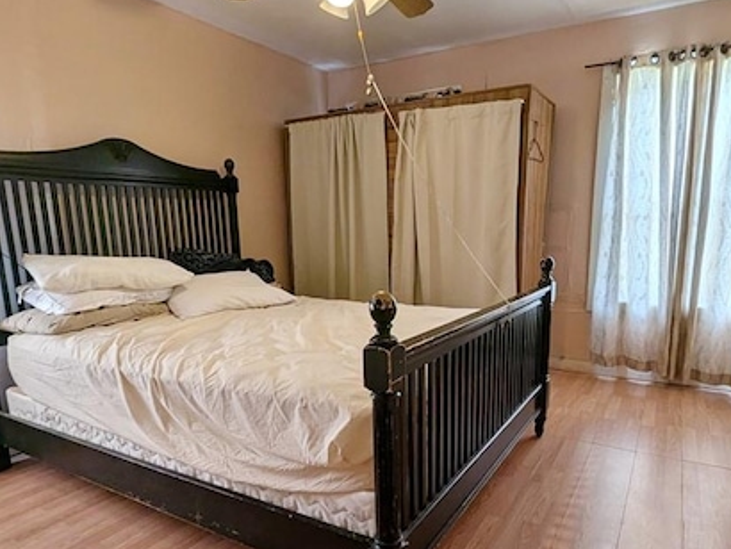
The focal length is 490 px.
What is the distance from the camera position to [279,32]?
366 cm

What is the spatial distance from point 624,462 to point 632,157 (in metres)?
2.06

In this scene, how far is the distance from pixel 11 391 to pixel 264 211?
2.15m

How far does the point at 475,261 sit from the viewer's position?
3385mm

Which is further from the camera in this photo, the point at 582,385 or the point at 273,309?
the point at 582,385

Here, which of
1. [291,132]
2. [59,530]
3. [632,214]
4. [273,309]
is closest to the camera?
[59,530]

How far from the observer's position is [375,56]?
4.14 m

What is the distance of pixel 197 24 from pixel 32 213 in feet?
5.56

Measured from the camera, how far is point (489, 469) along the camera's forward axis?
6.27 feet

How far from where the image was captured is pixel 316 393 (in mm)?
1379

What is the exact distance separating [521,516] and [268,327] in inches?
53.4

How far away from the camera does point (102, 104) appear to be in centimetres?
292

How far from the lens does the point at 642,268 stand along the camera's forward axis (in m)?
3.26

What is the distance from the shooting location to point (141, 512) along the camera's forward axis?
2001 mm

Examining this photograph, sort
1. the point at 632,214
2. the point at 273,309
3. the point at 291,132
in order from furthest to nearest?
1. the point at 291,132
2. the point at 632,214
3. the point at 273,309

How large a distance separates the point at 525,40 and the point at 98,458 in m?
3.74

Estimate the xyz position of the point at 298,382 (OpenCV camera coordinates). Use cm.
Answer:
(-20, 33, 145)

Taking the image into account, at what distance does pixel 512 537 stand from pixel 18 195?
9.11ft

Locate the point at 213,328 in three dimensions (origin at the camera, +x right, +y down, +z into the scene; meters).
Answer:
(-0.69, 0.26, 2.23)

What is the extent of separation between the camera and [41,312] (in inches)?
90.2

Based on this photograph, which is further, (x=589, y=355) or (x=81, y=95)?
(x=589, y=355)

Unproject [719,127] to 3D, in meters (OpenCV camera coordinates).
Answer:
(2.20, -0.90, 3.00)

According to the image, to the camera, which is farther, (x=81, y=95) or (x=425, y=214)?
(x=425, y=214)
